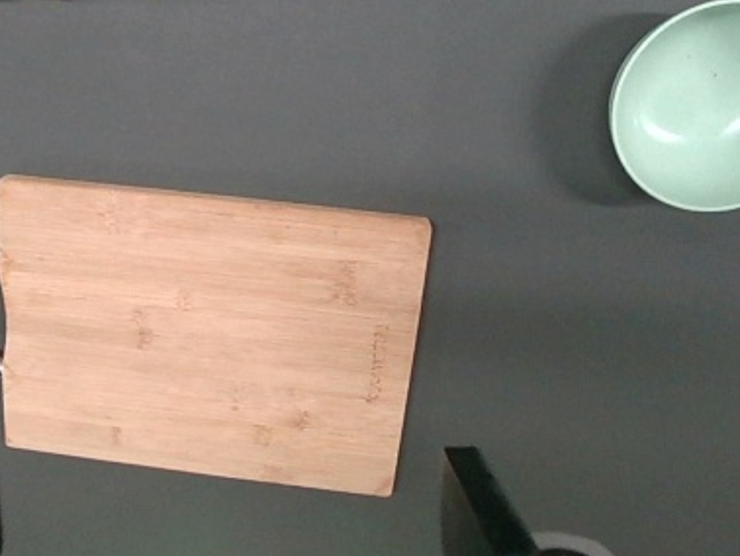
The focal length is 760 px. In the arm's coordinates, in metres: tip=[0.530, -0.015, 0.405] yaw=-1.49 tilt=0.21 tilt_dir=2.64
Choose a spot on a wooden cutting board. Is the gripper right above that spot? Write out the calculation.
Wooden cutting board: at (196, 331)
Where the gripper would land: (318, 151)
Gap right in the image ≈ -0.097 m
Gap up in the image ≈ -0.143 m
Image right, in the arm's axes = (cos(yaw), sin(yaw)) = (cos(-1.49), sin(-1.49)) = (0.081, -0.997)
Image up, in the arm's axes = (-sin(yaw), cos(yaw)) = (0.997, 0.081)
Move = gap right × image right + gap up × image up = -0.097 × (0.081, -0.997) + (-0.143) × (0.997, 0.081) = (-0.150, 0.085) m
New position = tip + move = (0.530, -0.015) + (-0.150, 0.085) = (0.380, 0.070) m
Length of the move = √((-0.150)² + 0.085²) = 0.172 m
Lined up (within 0.02 m)? 0.172 ≥ 0.02, so no
